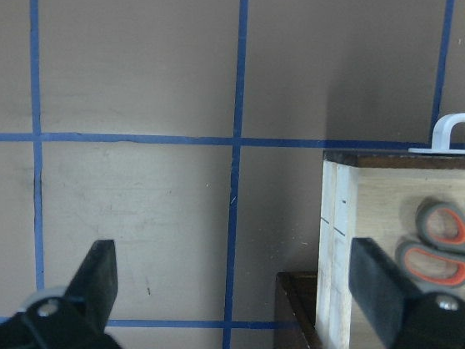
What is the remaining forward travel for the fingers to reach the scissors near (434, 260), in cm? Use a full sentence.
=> Along where the gripper points, the separation between its tips and the scissors near (434, 260) is 19 cm.
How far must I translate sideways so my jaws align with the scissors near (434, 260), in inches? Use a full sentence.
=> The left/right displacement of the scissors near (434, 260) relative to the tool tip is 8 in to the right.
